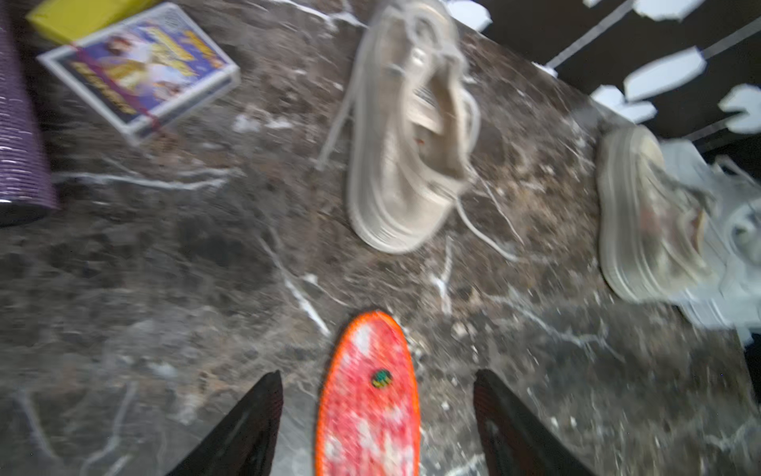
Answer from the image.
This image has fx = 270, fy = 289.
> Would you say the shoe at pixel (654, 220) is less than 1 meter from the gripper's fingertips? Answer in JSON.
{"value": true}
